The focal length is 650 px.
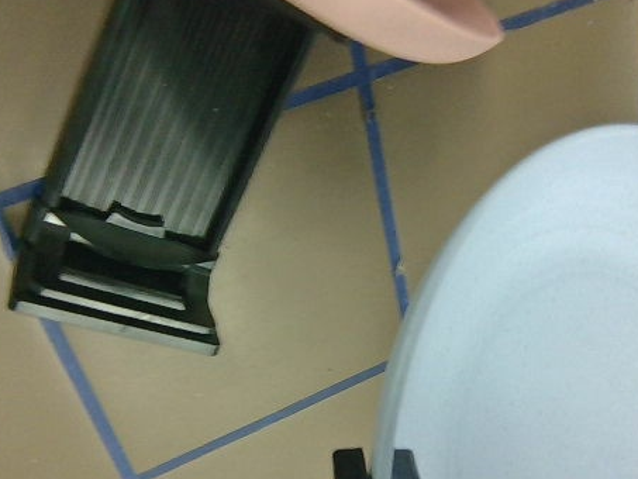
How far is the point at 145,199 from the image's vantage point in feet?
1.32

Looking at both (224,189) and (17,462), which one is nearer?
(224,189)

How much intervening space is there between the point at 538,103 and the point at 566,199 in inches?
13.74

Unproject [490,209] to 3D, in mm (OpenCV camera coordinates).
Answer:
(48, -8, 183)

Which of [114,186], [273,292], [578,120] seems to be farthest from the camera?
[578,120]

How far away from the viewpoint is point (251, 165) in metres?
0.42

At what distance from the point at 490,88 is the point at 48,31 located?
0.31 metres

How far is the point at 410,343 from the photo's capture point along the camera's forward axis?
166 millimetres

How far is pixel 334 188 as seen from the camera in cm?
47.8

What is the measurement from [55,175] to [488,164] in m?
0.32

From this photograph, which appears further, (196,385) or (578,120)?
(578,120)

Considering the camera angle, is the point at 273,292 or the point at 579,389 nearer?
the point at 579,389

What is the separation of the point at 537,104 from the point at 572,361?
35.2 cm

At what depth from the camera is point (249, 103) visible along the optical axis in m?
0.40

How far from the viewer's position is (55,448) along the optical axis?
18.46 inches

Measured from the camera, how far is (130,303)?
1.303 ft

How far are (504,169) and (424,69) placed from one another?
0.380 ft

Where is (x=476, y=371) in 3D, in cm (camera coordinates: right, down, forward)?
(4.8, 4.0, 19.8)

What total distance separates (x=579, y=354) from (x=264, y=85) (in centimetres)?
26.0

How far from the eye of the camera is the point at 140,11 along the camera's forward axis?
1.190ft

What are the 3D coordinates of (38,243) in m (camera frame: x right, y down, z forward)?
(-0.165, 0.002, 0.386)

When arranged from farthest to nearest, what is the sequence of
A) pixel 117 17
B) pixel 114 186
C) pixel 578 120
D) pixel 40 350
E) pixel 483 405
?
pixel 578 120
pixel 40 350
pixel 114 186
pixel 117 17
pixel 483 405

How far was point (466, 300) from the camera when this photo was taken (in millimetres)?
192
